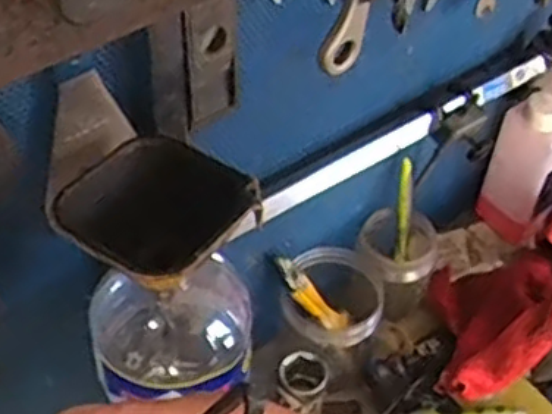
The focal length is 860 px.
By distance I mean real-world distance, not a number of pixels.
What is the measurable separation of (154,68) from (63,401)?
28.9cm

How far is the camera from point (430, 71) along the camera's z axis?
0.739m

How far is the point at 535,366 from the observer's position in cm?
73.8

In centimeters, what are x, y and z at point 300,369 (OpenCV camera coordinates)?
(2.2, 14.6, 77.1)

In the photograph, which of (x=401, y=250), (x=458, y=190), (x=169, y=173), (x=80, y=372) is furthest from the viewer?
(x=458, y=190)

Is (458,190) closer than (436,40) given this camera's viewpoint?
No

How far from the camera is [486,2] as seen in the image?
2.343 ft

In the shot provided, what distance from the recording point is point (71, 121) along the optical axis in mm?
501

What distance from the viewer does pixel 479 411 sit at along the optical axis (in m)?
0.751

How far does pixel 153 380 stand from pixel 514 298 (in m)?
0.380

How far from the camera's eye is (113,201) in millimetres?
520

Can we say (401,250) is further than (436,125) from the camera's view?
Yes

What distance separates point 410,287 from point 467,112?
185 millimetres

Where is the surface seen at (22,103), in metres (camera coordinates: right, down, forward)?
(-0.139, -0.057, 0.479)

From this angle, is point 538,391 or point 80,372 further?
point 538,391

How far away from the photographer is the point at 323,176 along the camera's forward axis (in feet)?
2.395

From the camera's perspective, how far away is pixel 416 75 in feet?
2.390

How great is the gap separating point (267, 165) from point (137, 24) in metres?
0.445

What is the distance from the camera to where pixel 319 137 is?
2.282ft

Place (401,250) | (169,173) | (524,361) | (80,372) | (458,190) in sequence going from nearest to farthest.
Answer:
(169,173) → (80,372) → (524,361) → (401,250) → (458,190)

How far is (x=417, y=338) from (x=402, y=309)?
0.111 feet

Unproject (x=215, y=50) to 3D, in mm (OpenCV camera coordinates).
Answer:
(-38, -97, 533)

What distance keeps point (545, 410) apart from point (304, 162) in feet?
1.025
